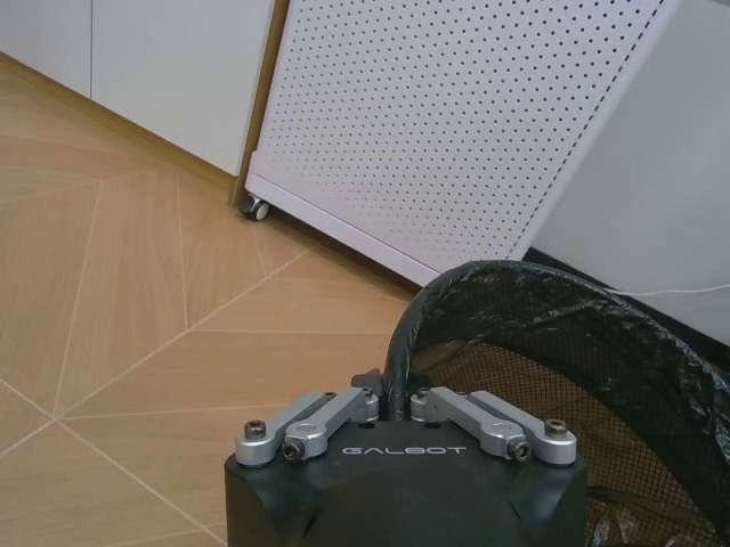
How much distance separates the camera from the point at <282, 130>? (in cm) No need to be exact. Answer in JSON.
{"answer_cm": 85}
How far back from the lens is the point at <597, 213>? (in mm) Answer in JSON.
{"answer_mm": 1125}
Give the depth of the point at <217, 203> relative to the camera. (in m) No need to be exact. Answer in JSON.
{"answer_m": 0.96}
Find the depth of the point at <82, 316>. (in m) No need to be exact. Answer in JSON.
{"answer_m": 0.60}
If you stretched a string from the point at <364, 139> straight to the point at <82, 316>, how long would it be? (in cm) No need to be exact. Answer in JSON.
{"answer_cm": 51}
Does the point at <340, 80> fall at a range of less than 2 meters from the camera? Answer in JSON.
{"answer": true}
